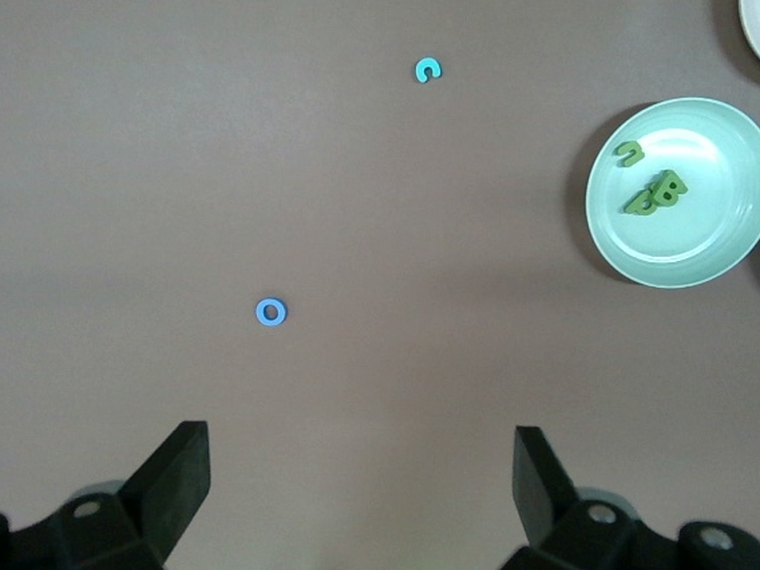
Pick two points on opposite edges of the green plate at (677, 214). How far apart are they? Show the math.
True size: about 19.8 cm
Edge pixels: (681, 98), (681, 287)
Apparent size = 287 - 98 = 189 px
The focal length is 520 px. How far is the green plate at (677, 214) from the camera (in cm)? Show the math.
Depth = focal length * true size / apparent size = 520 * 19.8 / 189 = 54.5 cm
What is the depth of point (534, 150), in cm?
55.1
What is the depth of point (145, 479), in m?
0.12
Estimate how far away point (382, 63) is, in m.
0.53
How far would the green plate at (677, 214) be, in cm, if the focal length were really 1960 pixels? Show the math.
Depth = focal length * true size / apparent size = 1960 * 19.8 / 189 = 205.3 cm
